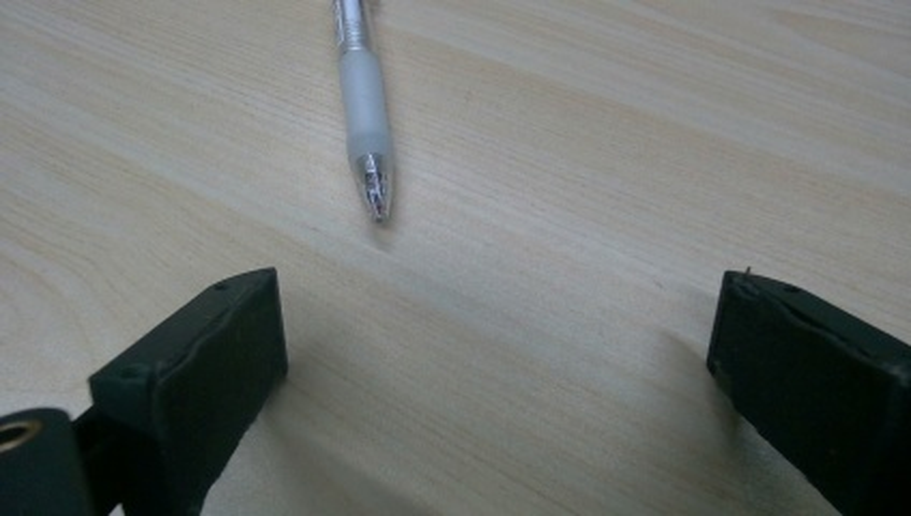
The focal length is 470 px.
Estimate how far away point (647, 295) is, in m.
0.110
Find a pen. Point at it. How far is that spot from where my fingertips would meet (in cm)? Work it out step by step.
Where the fingertips would meet: pixel (491, 285), depth ≈ 11.2 cm
Pen: pixel (370, 164), depth ≈ 11.8 cm
Ahead = object depth - fingertip depth = 11.8 - 11.2 = 0.6 cm
Right of the fingertips ≈ -3.0 cm
Down from the fingertips ≈ -3.0 cm
Straight-line distance = sqrt(ahead^2 + right^2 + down^2) = sqrt(0.6^2 + (-3.0)^2 + (-3.0)^2) = 4.3 cm
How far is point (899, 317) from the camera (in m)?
0.108
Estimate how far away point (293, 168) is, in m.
0.126
